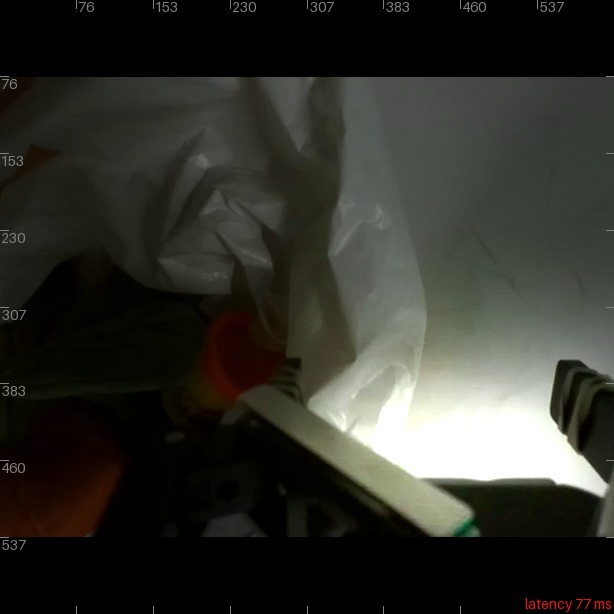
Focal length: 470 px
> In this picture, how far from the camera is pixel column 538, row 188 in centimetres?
18.1 cm
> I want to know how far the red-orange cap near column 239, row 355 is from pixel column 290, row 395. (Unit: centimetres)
9.5 cm
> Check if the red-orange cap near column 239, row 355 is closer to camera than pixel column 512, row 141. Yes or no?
No
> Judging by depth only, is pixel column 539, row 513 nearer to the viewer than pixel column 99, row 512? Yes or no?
Yes
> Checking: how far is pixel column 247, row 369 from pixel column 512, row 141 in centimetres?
15.1 cm
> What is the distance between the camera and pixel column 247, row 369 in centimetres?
22.0 cm
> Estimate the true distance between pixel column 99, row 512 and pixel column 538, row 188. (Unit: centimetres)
23.2 cm
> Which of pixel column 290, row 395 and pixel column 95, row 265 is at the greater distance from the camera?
Pixel column 95, row 265
